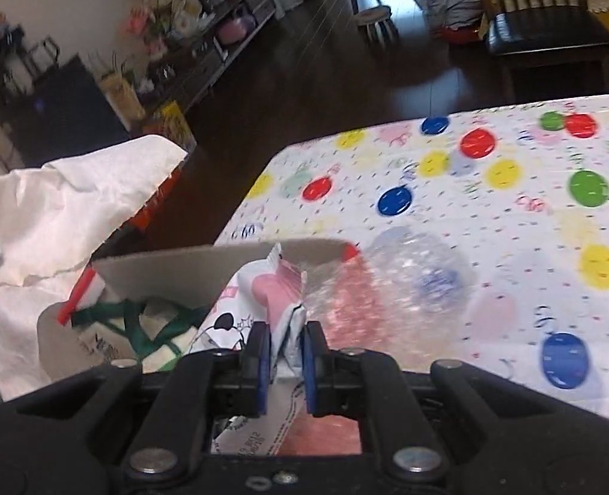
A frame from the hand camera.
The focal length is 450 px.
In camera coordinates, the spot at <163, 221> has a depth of 2.1 m.
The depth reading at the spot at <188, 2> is 3.0 m.
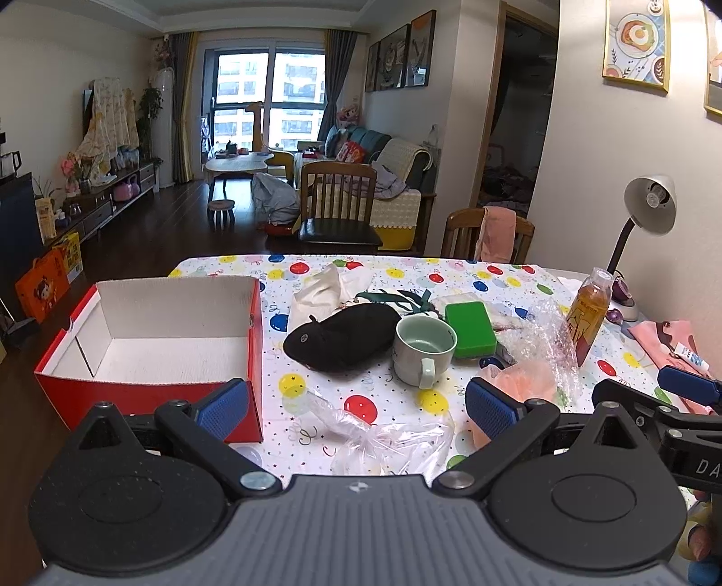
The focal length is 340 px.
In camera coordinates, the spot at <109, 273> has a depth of 2.0 m.
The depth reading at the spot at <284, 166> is 4.3 m.
